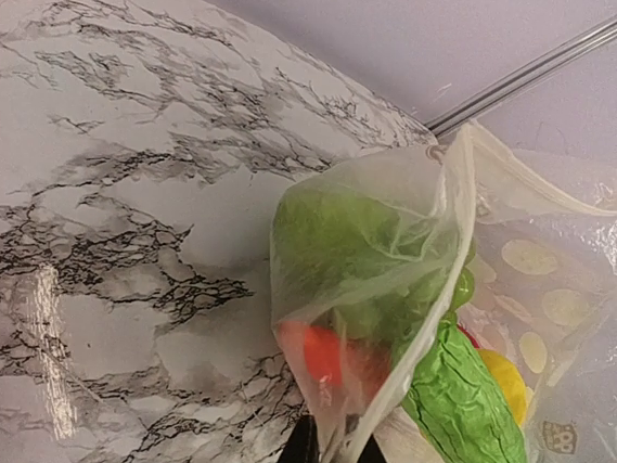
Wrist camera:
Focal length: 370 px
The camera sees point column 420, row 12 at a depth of 45.1 cm.
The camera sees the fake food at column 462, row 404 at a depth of 13.1 cm.
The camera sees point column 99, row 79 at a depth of 20.9 cm.
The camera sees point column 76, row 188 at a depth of 17.4 cm.
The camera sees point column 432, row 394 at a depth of 13.5 cm.
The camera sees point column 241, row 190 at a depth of 26.6 cm.
